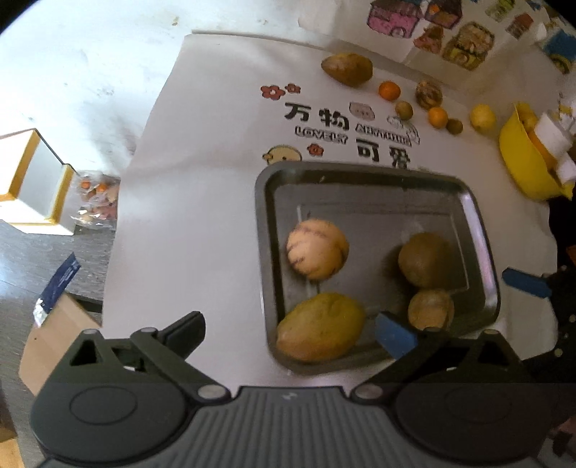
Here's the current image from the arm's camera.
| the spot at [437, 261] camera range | 23.0 cm |
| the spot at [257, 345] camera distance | 22.3 cm |
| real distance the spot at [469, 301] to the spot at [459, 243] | 7.6 cm |
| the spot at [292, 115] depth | 30.0 cm |
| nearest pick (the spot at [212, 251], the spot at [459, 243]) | The spot at [212, 251] |
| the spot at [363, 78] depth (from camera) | 31.4 cm |
